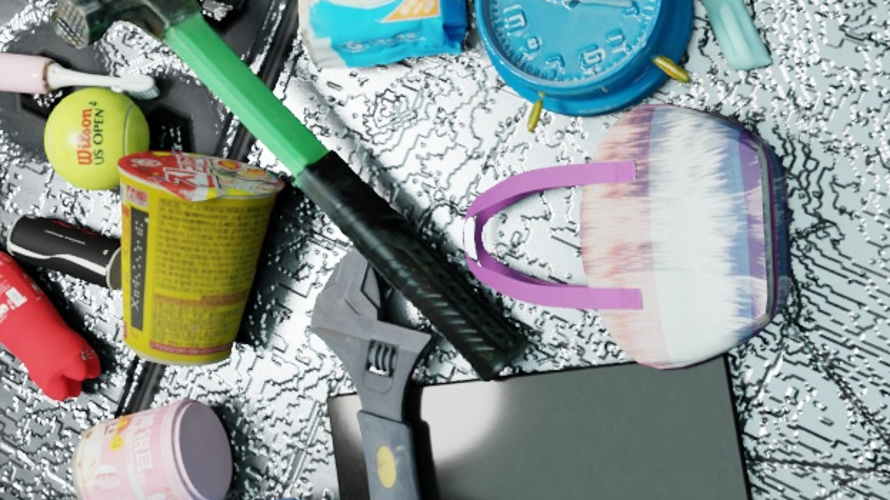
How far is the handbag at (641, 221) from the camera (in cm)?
70.5
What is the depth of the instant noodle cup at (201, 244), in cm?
78.9
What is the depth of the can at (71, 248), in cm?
85.1
